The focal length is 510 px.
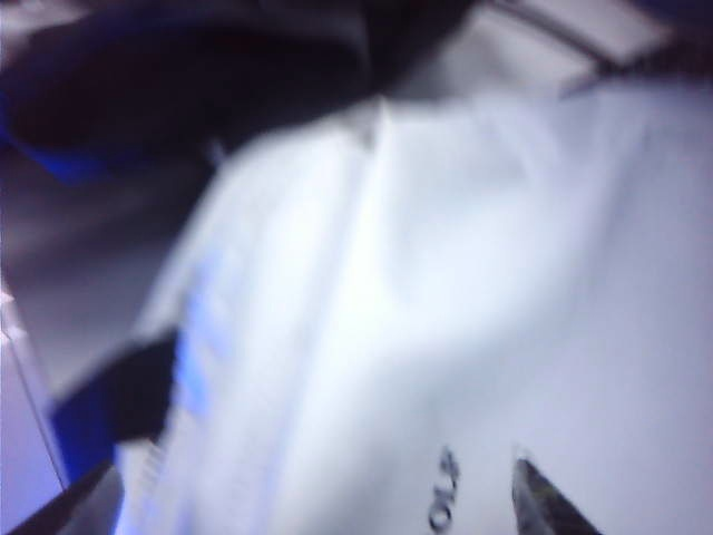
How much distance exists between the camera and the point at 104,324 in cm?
25.8

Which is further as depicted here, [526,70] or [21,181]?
[526,70]

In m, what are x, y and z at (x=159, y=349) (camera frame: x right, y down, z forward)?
(-0.100, 0.041, 0.250)

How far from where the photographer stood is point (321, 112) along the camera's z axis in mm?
324

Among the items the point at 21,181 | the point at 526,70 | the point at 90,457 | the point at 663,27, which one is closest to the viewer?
the point at 90,457

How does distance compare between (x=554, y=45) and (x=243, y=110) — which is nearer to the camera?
(x=243, y=110)

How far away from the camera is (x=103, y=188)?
0.306m

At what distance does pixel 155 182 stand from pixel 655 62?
0.394 m

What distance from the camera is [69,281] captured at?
0.268 metres

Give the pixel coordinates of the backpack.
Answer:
[446,311]

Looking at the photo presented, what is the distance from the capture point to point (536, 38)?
42.8 cm

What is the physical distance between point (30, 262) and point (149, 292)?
6.4 centimetres

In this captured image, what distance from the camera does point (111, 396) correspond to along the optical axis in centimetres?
23.5

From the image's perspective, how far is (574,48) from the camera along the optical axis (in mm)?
427

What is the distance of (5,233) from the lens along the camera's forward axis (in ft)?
0.909

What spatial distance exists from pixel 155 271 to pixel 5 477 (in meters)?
0.116

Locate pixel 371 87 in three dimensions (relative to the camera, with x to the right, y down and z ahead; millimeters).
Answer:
(6, -120, 342)

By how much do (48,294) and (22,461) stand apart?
8.6 cm
